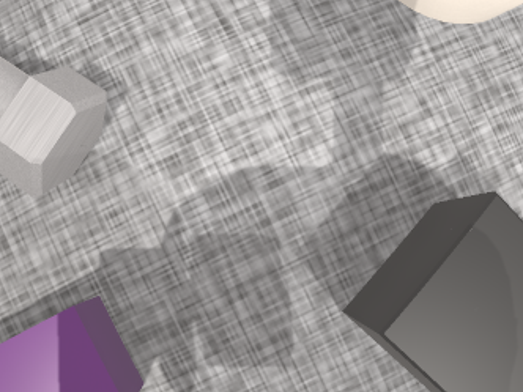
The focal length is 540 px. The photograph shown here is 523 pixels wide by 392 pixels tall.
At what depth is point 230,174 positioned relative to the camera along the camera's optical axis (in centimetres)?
16.2

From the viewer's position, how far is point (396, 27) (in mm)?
169

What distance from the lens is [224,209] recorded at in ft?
0.527

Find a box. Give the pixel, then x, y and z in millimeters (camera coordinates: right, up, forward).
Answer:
(497, 332), at (56, -31, 118)

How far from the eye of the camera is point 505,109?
168 mm

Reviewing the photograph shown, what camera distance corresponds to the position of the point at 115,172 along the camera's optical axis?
160 millimetres

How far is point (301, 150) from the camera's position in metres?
0.163

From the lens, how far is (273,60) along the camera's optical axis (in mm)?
166
